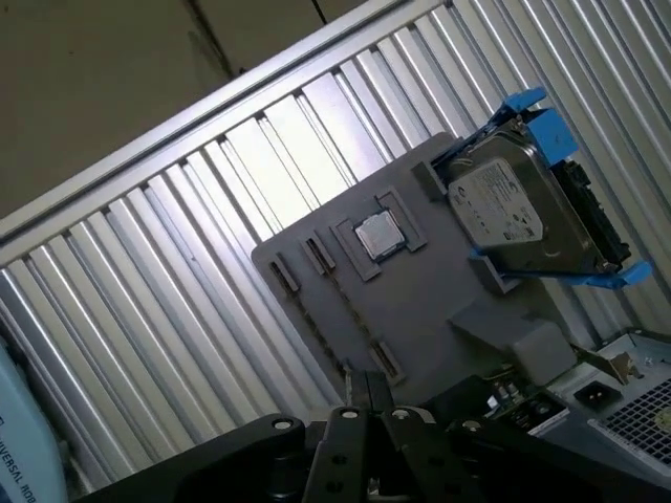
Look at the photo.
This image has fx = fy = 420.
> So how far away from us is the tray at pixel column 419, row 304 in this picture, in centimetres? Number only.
36
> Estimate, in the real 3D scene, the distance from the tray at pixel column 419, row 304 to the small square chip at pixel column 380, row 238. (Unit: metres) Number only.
0.07
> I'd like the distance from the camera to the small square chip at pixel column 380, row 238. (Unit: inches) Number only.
14
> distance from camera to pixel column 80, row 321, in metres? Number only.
0.36
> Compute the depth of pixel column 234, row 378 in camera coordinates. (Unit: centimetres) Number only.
37
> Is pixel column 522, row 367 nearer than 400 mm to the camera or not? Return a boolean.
true
